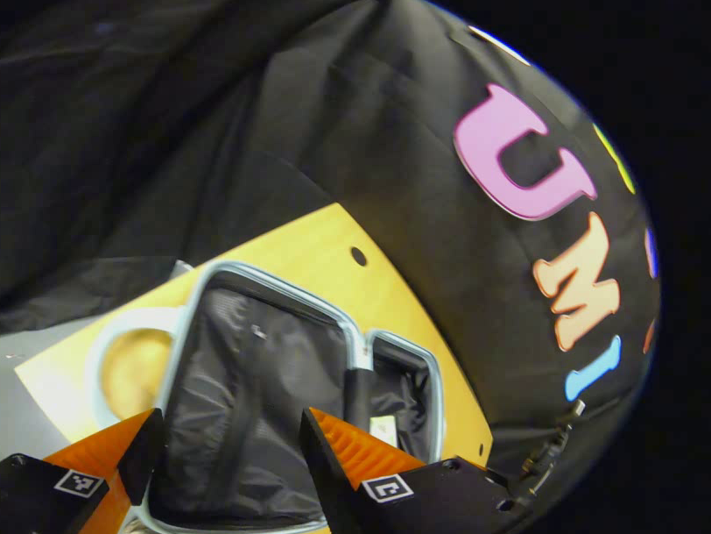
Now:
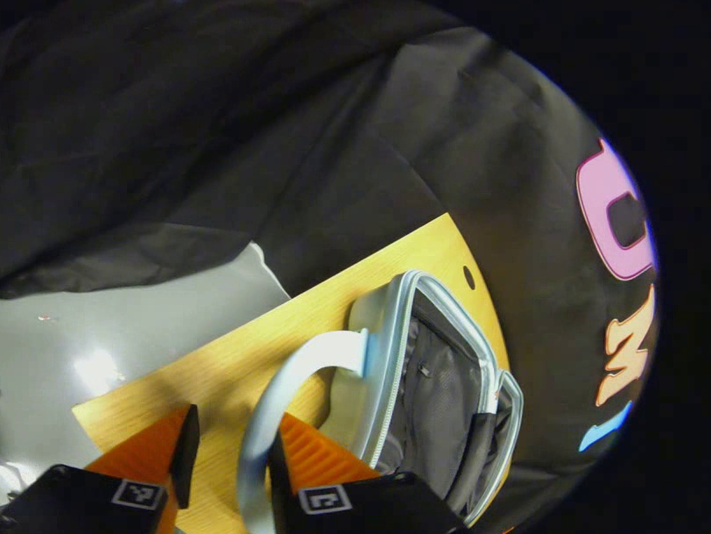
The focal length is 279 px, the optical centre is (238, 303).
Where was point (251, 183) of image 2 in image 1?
[161, 212]
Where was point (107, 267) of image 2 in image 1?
[56, 303]
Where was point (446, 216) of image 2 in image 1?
[334, 205]
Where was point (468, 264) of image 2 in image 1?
[358, 244]
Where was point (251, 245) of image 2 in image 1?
[182, 267]
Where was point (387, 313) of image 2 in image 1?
[193, 290]
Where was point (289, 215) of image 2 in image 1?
[206, 233]
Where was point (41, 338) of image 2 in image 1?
[11, 373]
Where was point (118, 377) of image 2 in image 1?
hidden
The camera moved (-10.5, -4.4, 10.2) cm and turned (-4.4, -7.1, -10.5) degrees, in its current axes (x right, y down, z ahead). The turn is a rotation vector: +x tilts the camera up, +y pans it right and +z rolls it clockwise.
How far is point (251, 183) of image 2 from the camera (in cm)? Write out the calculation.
In image 1: (161, 212)
Lens distortion: too large to triangulate
Depth: about 66.9 cm
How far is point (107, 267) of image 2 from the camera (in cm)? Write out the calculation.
In image 1: (56, 303)
Lens distortion: too large to triangulate
Depth: about 74.2 cm
